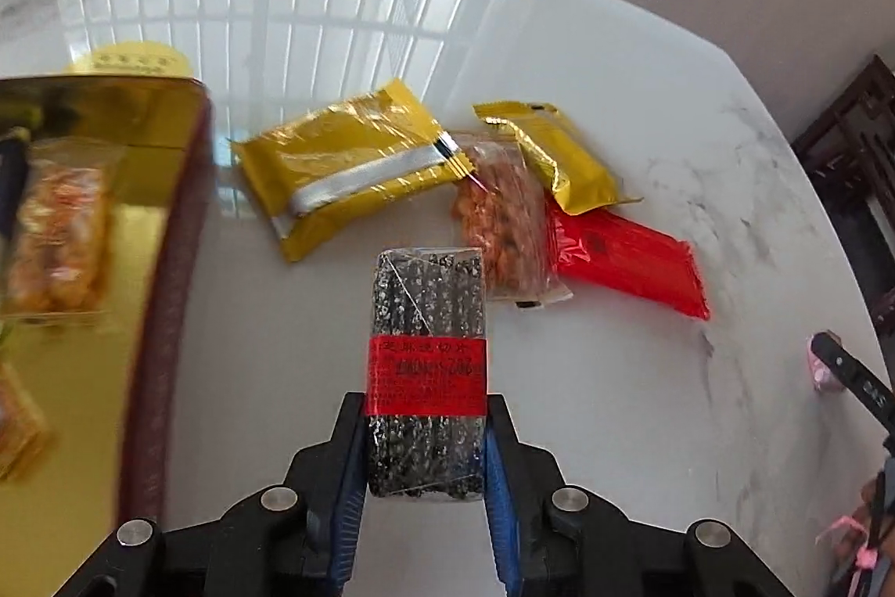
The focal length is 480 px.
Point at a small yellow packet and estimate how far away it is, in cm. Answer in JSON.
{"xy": [557, 160], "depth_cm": 25.4}
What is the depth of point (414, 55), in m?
0.309
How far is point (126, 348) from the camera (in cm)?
16.8
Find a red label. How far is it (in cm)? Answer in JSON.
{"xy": [429, 370], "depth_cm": 10.7}
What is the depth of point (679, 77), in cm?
43.4
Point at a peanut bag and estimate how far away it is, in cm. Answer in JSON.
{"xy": [502, 228], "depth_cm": 22.1}
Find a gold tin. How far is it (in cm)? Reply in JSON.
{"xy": [137, 119], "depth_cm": 19.1}
